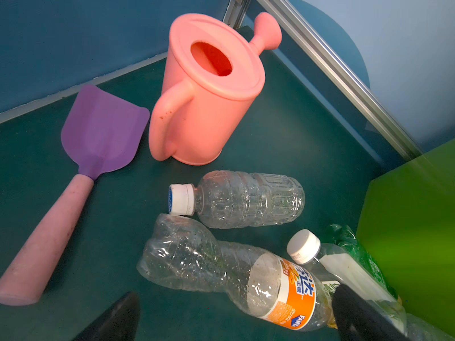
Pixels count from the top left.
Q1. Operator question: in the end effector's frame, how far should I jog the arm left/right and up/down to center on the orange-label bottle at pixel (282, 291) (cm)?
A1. right 4.9 centimeters / down 7.7 centimeters

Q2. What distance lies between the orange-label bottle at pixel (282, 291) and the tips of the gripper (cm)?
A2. 10.7 centimeters

